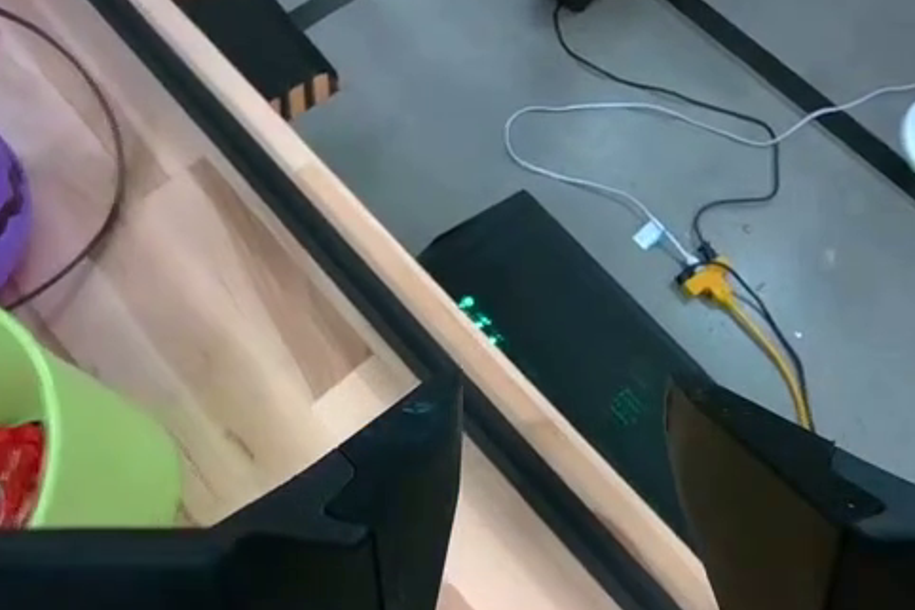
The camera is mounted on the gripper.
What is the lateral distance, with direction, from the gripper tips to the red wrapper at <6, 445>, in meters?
Roughly 0.267 meters left for the red wrapper at <6, 445>.
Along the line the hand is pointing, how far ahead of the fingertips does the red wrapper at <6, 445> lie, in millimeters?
164 millimeters from the fingertips.
